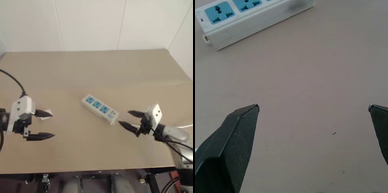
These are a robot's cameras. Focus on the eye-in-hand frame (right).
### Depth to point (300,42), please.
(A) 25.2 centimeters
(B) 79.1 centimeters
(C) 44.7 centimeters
(A)

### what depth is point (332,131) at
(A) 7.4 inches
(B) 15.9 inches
(A)

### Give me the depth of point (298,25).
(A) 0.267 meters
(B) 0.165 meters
(A)

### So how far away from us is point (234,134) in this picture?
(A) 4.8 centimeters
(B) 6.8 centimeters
(B)

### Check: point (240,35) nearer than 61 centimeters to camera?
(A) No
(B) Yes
(B)

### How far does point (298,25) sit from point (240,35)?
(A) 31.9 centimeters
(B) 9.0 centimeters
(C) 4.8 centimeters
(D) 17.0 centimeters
(B)

